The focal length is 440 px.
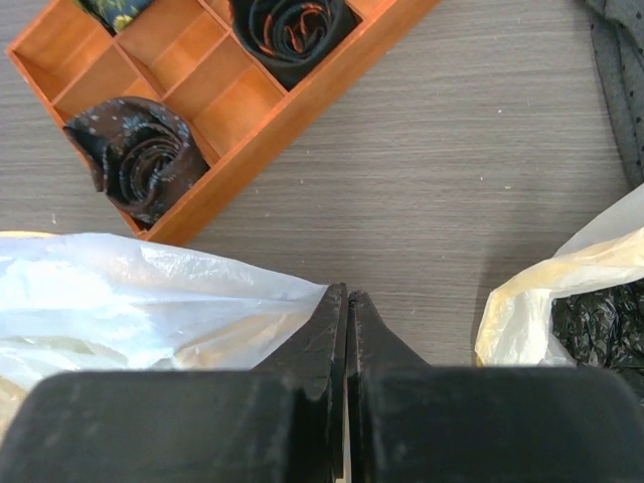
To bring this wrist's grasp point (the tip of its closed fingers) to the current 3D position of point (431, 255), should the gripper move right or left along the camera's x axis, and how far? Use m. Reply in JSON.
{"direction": "right", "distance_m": 0.080}

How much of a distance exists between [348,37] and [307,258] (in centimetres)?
18.1

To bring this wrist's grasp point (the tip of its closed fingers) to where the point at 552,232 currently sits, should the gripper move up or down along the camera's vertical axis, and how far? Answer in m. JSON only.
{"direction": "up", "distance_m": 0.027}

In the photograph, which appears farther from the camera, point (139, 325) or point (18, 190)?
point (18, 190)

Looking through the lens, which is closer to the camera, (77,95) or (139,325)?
(139,325)

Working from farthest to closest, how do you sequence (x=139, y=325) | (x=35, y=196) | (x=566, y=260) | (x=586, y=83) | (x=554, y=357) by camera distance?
(x=35, y=196) > (x=586, y=83) > (x=554, y=357) > (x=566, y=260) > (x=139, y=325)

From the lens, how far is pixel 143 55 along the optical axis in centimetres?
43.9

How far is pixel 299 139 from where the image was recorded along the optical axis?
1.300 feet

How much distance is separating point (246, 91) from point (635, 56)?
32.0 centimetres

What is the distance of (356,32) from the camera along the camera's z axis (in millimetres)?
340

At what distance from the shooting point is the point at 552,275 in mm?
255

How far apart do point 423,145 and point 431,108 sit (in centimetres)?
3.3

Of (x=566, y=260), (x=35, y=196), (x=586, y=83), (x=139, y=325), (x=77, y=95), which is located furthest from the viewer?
(x=35, y=196)

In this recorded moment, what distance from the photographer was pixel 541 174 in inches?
12.96

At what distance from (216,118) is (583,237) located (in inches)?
12.93

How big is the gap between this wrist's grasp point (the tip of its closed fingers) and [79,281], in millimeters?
101

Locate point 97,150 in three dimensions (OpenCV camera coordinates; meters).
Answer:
(-0.186, -0.076, 0.376)

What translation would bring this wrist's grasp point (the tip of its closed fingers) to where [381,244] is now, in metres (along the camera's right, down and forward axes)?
(0.041, -0.018, 0.212)

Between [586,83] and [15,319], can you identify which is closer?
[15,319]

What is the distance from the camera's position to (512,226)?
13.02 inches

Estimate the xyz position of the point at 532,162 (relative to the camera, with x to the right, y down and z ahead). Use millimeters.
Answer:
(167, -63, 333)

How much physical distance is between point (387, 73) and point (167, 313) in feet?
0.98

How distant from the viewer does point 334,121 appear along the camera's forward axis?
0.39 m

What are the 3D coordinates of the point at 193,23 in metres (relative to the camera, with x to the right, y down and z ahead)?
(-0.126, -0.217, 0.444)

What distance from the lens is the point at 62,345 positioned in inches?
6.90

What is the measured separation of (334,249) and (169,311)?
22.0cm

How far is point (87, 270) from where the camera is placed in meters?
0.17
